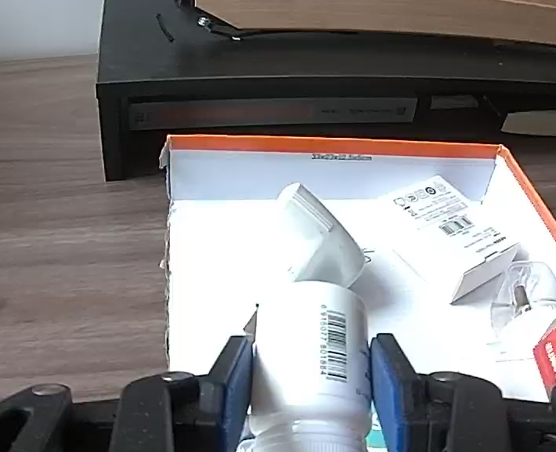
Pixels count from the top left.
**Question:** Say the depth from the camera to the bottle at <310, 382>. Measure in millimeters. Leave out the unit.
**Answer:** 136

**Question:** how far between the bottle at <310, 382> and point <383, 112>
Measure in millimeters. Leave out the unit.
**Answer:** 375

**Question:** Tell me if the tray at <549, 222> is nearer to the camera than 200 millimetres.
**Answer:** No.

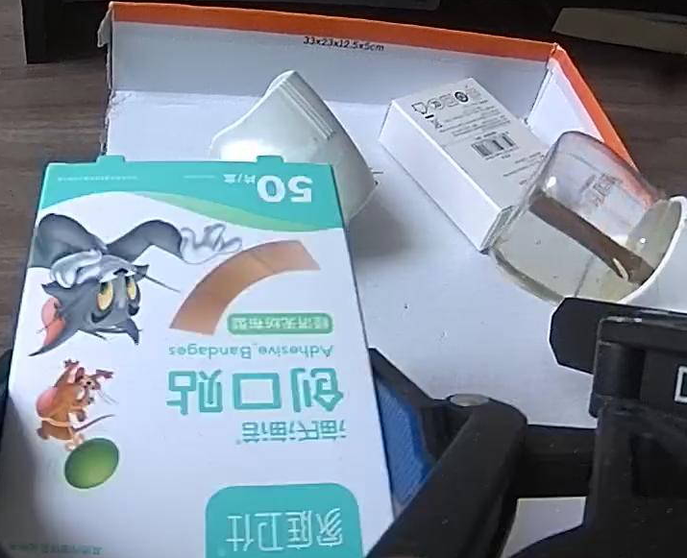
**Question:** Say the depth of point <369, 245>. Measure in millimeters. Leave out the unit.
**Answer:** 302

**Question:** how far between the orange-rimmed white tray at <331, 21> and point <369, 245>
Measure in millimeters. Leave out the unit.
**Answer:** 108

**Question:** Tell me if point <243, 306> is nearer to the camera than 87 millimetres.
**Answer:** No.

